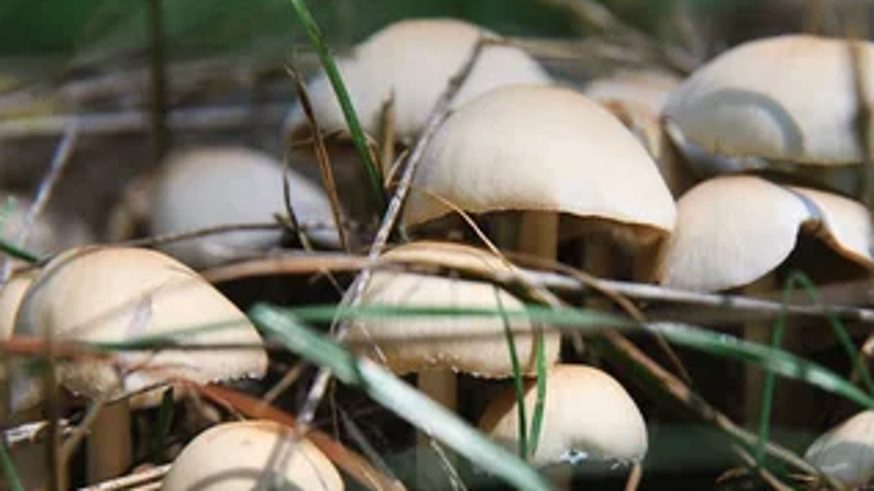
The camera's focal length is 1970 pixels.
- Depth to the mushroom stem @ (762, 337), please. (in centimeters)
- about 27.1 centimeters
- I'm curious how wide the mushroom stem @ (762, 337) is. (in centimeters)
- about 0.3 centimeters
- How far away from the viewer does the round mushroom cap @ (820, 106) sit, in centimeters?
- about 24.8 centimeters
